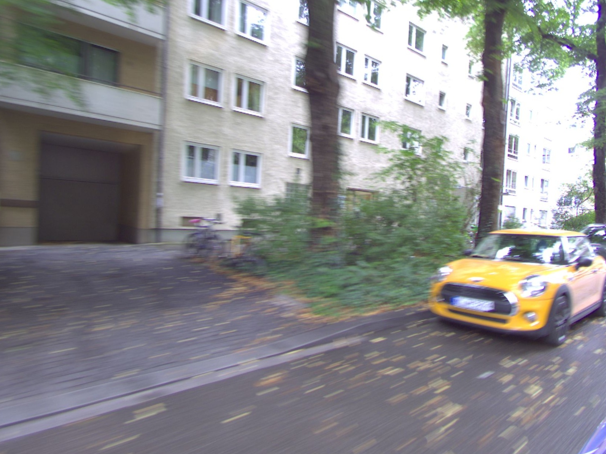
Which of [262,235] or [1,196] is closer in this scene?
[262,235]

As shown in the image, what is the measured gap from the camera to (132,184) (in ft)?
44.6

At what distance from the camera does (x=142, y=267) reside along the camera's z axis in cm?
849

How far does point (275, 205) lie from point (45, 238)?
1067 centimetres

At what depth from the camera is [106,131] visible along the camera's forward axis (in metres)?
12.1

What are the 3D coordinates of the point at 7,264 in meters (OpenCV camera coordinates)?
(-6.15, 0.75, 8.21)

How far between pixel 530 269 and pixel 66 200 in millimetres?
15192

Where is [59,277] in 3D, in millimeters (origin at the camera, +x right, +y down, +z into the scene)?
(-4498, 894, 7258)

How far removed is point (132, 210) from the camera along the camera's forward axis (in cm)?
1358

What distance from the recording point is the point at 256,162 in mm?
15819

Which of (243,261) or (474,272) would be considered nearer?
(474,272)

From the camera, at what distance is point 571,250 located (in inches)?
239

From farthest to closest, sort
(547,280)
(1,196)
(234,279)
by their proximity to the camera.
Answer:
(1,196) → (234,279) → (547,280)

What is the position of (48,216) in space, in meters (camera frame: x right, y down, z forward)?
(-9.13, -0.36, 14.08)

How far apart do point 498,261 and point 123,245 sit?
10.8 meters

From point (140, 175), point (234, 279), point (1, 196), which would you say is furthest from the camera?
point (140, 175)

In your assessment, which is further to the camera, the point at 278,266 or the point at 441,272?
the point at 278,266

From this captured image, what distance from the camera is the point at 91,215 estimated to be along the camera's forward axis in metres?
14.9

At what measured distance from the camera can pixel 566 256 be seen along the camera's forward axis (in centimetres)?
514

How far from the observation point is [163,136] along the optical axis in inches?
511

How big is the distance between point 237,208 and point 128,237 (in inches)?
271

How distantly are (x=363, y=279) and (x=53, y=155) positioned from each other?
42.1ft

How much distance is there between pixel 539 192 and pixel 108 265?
110 ft
